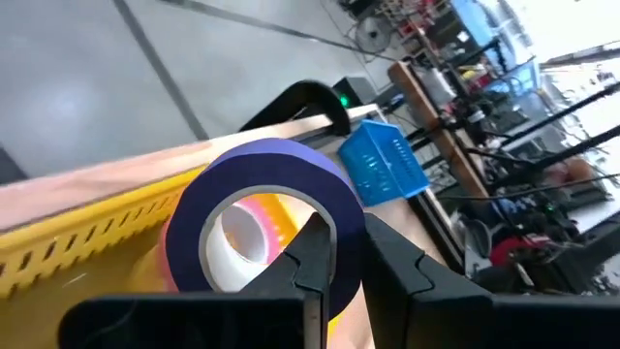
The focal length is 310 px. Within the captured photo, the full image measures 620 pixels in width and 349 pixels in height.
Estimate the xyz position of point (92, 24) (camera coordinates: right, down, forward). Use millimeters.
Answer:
(-937, -651, 1324)

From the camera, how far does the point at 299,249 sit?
7.6 cm

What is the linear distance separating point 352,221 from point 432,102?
5.301 feet

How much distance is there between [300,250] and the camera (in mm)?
76

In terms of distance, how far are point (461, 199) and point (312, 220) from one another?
4.953 ft

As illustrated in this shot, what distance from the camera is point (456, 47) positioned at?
4496 mm

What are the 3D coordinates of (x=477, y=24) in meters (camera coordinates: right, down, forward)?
(2.293, -2.120, 4.320)

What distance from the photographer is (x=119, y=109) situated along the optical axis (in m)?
1.230

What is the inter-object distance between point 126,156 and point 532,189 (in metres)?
1.958

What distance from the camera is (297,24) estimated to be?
10.684ft

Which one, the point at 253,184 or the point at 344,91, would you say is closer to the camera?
the point at 253,184

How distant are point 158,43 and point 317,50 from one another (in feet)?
6.975

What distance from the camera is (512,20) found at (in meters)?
4.272

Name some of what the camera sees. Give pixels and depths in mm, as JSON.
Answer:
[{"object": "purple tape roll", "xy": [262, 209], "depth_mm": 187}]

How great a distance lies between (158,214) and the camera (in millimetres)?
160

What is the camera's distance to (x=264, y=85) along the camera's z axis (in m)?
2.180

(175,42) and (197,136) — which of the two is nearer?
(197,136)

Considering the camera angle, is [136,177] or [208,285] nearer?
[208,285]
